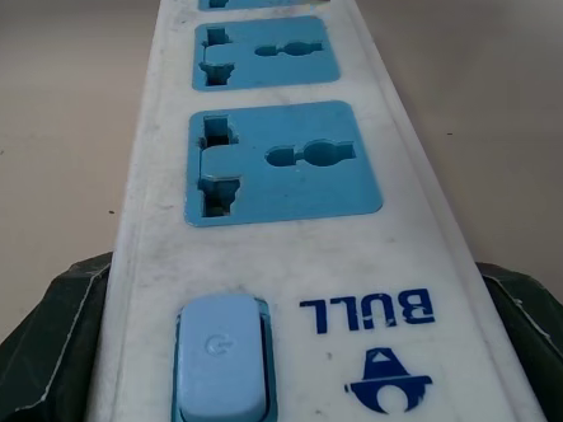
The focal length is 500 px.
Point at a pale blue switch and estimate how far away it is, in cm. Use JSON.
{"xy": [219, 365], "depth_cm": 6.3}
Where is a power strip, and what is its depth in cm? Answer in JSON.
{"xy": [276, 286], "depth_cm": 7.2}
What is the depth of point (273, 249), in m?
0.076
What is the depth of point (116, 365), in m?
0.066
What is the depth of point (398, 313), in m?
0.068
